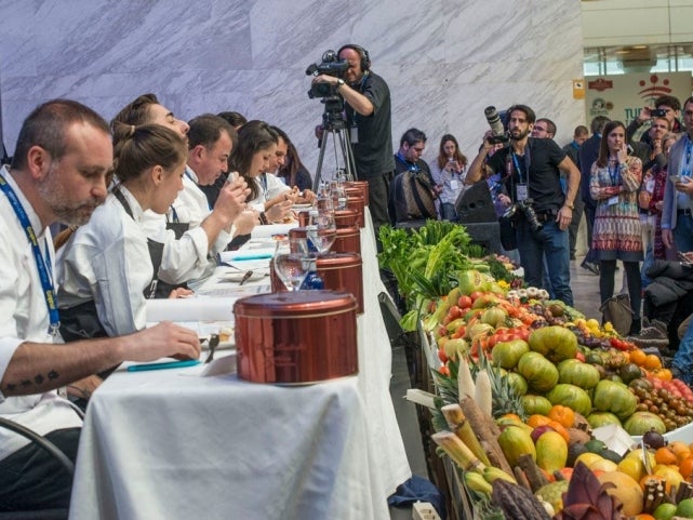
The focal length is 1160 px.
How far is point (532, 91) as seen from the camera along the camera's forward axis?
12.6 meters

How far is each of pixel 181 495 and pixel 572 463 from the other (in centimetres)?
125

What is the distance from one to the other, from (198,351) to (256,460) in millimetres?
284

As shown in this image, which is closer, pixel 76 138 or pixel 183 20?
pixel 76 138

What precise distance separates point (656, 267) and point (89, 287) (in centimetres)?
465

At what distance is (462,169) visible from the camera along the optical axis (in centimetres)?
1191

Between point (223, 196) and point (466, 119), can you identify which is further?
point (466, 119)

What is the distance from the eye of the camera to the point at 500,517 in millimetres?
2268

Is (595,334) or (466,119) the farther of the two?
(466,119)

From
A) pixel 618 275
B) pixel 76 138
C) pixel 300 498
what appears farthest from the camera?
pixel 618 275

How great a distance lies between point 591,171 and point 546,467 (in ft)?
19.8

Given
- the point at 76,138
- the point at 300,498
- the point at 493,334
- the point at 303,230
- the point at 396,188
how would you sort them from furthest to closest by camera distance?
the point at 396,188 > the point at 493,334 > the point at 303,230 > the point at 76,138 > the point at 300,498

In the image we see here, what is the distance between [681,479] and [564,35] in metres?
10.4

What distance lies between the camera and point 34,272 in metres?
2.54

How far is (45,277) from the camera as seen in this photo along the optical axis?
258cm

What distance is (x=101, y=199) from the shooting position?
256 centimetres

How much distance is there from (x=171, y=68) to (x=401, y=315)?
554 cm

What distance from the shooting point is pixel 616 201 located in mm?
8375

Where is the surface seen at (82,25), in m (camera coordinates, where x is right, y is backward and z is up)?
(-2.75, -12.04, 2.45)

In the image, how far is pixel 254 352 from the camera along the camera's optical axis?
6.40 feet

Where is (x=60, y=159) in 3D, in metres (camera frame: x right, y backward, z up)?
(-0.62, -2.51, 0.22)

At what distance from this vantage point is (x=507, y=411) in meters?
3.25

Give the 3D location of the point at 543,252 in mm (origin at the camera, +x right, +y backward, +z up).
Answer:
(1434, -8449, 55)
